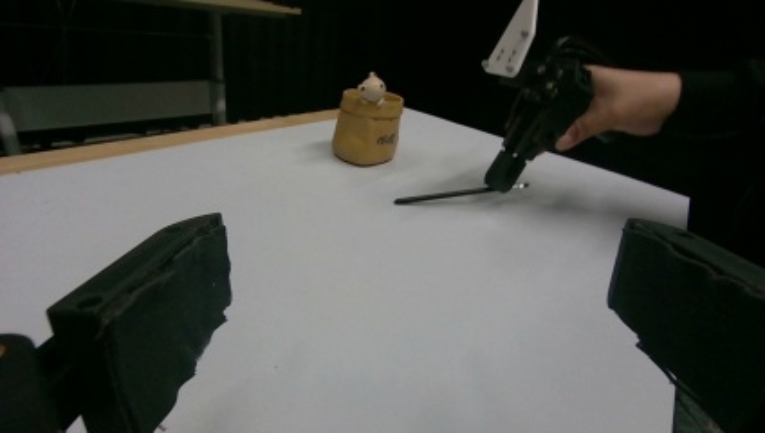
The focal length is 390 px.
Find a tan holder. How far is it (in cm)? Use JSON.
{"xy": [365, 139], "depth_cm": 46.1}
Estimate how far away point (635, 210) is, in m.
0.477
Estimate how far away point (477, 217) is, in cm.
39.7
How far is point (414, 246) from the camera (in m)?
0.332
